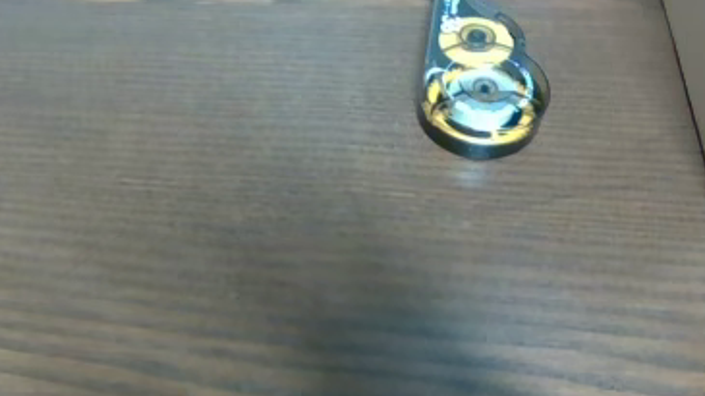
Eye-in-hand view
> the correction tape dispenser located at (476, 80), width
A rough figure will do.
44 mm.
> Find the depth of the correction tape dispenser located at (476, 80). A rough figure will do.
232 mm.
